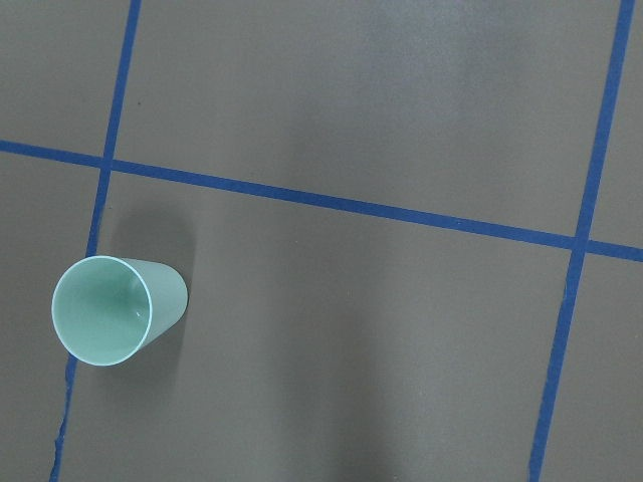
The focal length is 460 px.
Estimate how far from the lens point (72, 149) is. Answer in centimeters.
The range from the camera to point (72, 149) is 41.9 cm.
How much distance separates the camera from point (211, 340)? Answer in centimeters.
The distance from the camera to point (211, 340) is 40.4 cm.
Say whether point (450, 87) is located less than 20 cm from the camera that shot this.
No.
